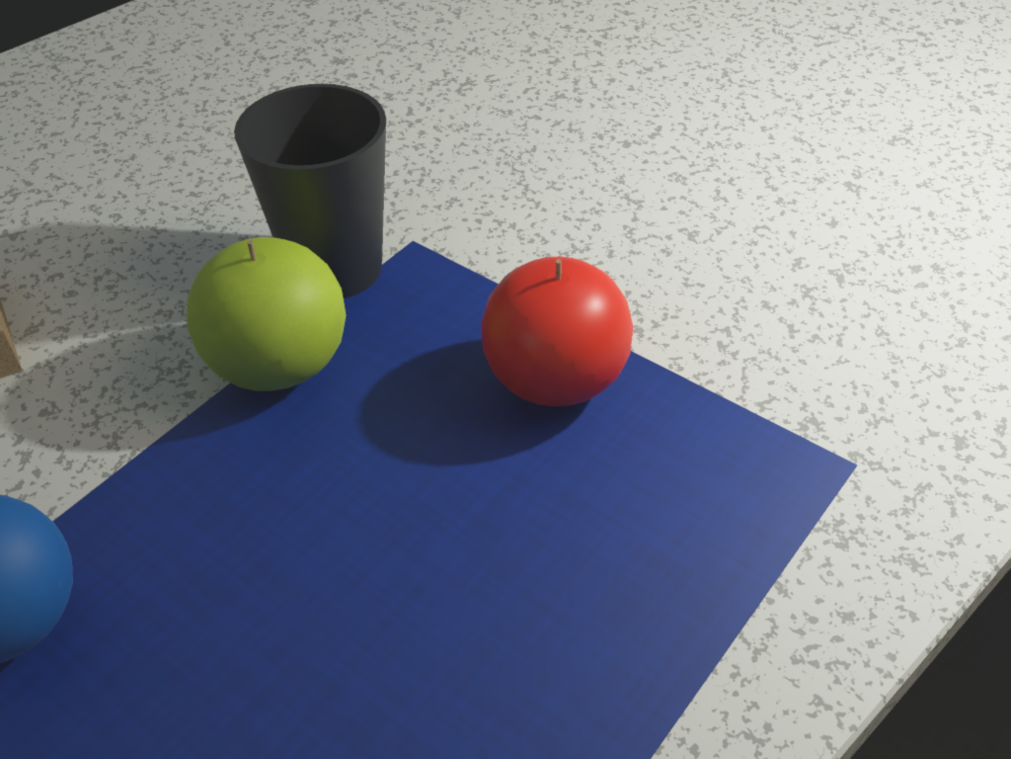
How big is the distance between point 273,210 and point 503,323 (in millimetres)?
136

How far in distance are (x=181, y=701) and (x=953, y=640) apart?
3.227 feet

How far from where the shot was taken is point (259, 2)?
818 mm

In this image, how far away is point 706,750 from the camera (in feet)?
1.351

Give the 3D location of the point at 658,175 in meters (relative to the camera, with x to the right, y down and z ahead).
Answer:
(0.092, -0.123, 0.661)

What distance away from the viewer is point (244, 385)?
0.518m

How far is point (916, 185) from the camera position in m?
0.650

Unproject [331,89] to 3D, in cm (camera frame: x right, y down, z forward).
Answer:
(-8.9, -14.9, 56.1)

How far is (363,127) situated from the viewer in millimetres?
566

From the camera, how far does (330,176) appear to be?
519 mm

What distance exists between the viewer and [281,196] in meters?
0.529

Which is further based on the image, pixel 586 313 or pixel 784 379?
pixel 784 379

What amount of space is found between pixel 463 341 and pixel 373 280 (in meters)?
0.068

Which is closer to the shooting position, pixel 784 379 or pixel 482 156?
pixel 784 379

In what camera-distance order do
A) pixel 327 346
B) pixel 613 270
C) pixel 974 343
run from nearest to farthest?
pixel 327 346 < pixel 974 343 < pixel 613 270

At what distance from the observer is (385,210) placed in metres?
0.642

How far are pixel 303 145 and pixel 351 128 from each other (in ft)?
0.094
